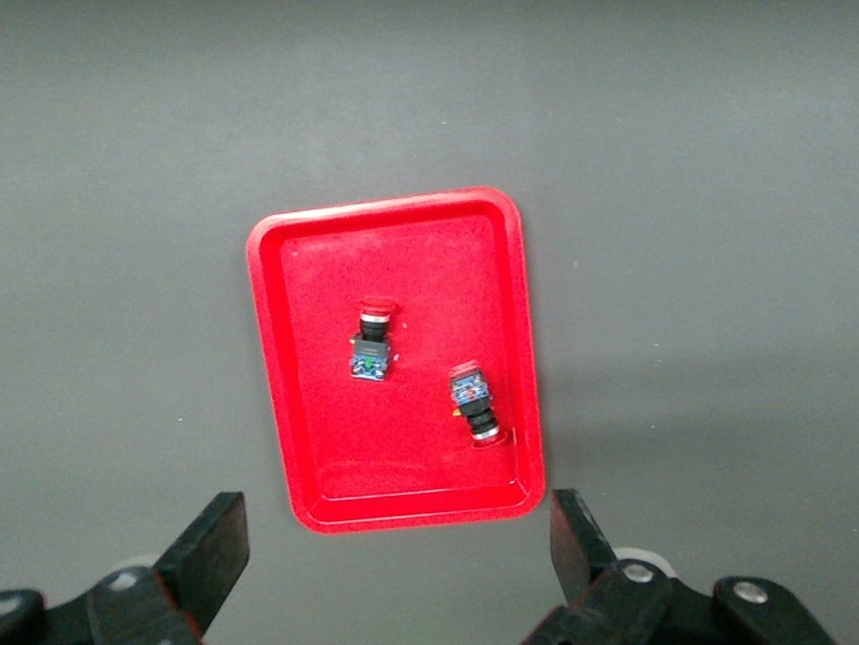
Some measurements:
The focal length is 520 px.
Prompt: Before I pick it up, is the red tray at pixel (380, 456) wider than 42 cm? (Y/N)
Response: N

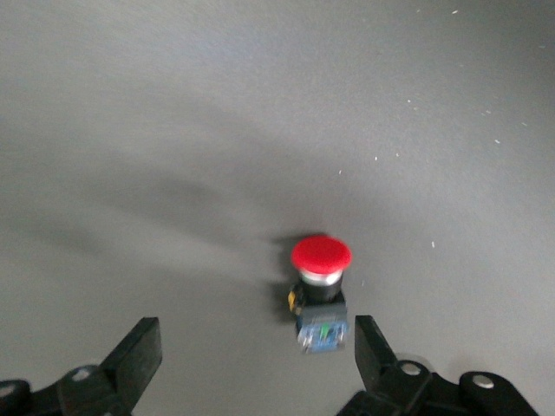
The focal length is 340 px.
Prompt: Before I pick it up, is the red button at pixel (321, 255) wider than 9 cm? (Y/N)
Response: N

